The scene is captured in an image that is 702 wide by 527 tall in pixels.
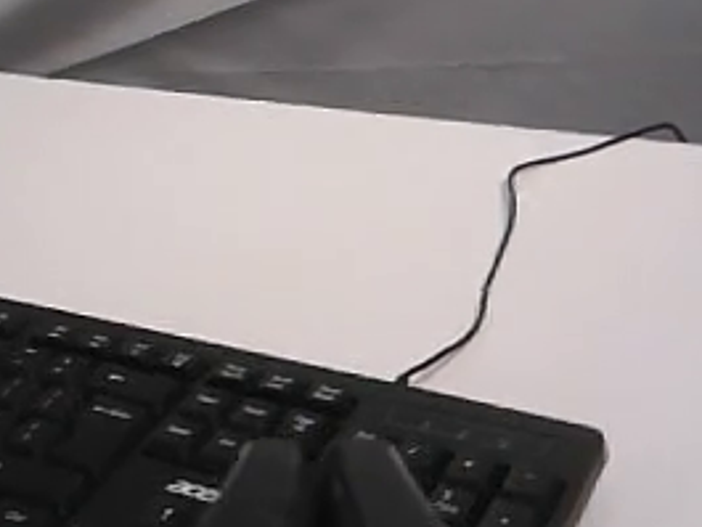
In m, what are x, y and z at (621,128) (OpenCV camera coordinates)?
(0.274, -0.137, 1.335)

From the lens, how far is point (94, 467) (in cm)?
43.6

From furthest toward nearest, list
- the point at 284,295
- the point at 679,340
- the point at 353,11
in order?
the point at 353,11
the point at 284,295
the point at 679,340

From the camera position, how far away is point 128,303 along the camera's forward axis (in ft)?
1.87

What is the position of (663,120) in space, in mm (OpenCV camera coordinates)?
(312, -143, 1318)

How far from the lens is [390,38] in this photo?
4.454 ft

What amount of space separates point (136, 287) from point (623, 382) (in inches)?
8.49

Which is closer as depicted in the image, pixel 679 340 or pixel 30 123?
pixel 679 340

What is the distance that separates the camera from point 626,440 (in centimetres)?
48.2

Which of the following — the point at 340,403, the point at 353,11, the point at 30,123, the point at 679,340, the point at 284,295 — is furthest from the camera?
the point at 353,11

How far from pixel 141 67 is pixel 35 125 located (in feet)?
2.30

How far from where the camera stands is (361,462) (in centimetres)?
11.0

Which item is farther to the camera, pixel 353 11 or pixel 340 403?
pixel 353 11

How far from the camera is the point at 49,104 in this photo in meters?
0.80

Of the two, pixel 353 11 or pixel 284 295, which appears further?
pixel 353 11

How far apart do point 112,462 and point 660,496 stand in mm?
188

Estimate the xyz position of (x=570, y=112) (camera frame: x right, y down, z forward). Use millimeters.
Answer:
(224, -155, 1341)

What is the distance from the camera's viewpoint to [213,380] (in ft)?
1.58

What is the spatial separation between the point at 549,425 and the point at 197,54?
104.9 centimetres

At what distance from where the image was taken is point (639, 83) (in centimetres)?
130.6

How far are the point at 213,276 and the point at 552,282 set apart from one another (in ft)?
0.50

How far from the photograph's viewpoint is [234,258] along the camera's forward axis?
0.61 meters

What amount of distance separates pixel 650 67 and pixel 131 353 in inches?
35.91
